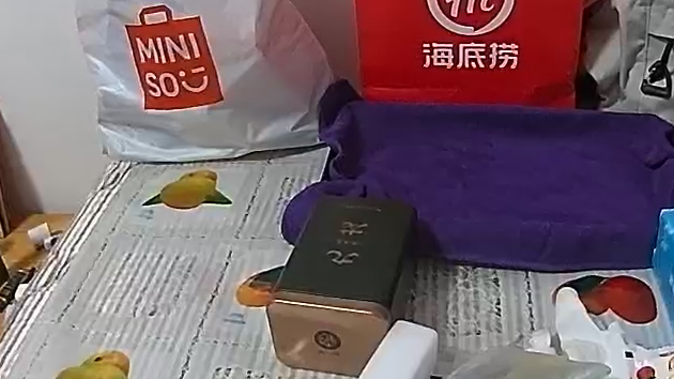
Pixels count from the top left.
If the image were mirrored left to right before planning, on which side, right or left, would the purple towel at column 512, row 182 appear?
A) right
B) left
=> B
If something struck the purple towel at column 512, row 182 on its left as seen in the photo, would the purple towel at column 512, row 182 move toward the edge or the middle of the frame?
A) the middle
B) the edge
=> B
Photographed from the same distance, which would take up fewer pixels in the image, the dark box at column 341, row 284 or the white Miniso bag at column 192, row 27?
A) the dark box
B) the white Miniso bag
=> A
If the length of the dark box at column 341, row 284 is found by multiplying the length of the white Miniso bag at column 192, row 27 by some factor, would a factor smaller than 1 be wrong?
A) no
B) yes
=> A
